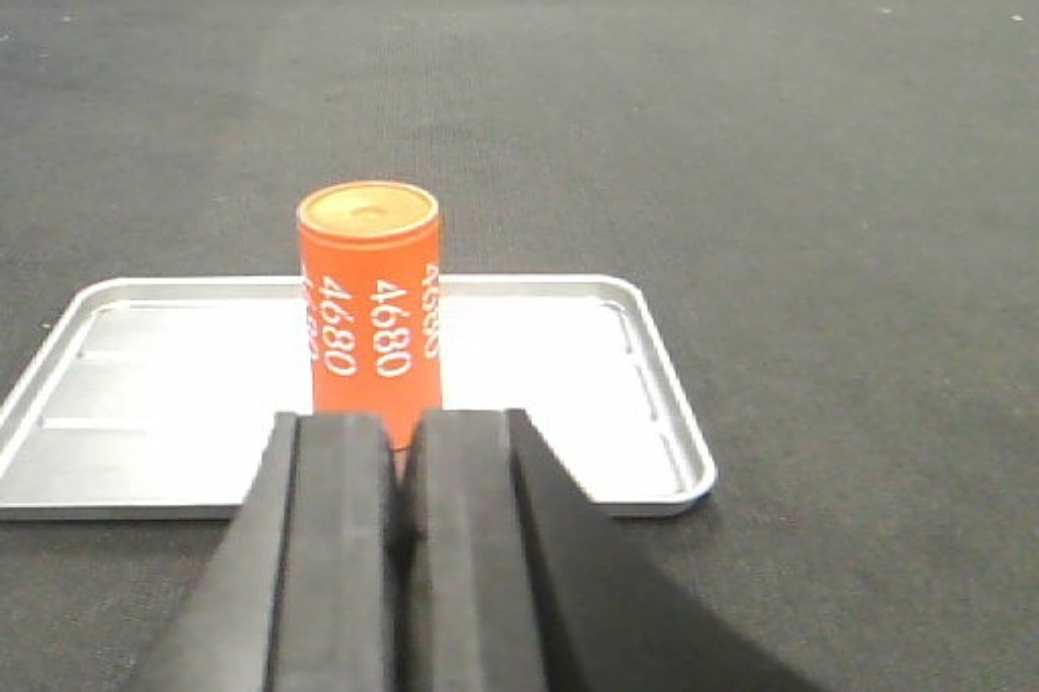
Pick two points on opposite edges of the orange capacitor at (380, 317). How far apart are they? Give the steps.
Actual size ~ 4.0 cm
Edges: (309, 317), (437, 317)
Apparent size = 437 - 309 = 128 px
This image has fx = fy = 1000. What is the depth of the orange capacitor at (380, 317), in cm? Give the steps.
Distance = focal length * actual size / apparent size = 1000 * 4.0 / 128 = 31.2 cm
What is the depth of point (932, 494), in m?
0.313
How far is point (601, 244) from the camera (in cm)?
47.4
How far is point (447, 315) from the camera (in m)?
0.415
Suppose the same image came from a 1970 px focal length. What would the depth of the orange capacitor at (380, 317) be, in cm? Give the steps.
Distance = focal length * actual size / apparent size = 1970 * 4.0 / 128 = 61.6 cm
